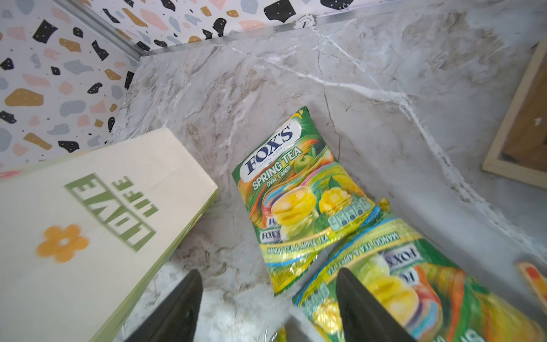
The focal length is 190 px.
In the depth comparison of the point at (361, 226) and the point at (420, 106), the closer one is the point at (361, 226).
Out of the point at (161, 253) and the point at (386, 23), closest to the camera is the point at (161, 253).
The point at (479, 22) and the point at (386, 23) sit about 8.6 cm from each other.
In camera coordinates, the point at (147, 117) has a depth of 47.2 cm.
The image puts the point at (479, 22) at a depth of 19.3 cm.
